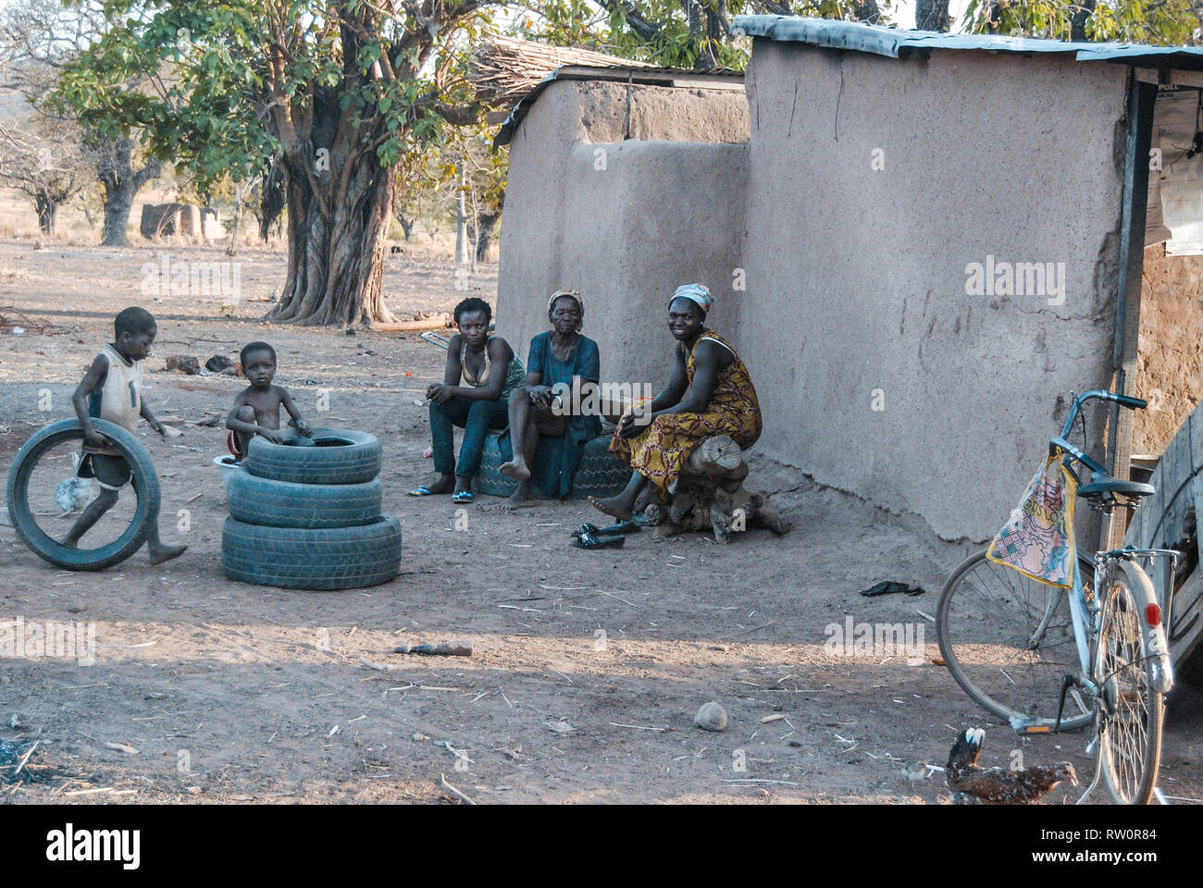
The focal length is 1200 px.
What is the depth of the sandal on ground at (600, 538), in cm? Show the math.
Endpoints: (571, 535), (623, 546)
Actual span ≈ 30.1 cm
Span in pixels = √((623 − 571)² + (546 − 535)²) = 53 px
Distance from the camera = focal length × actual span ÷ span in pixels = 1200 × 30.1 ÷ 53 = 681.5 cm
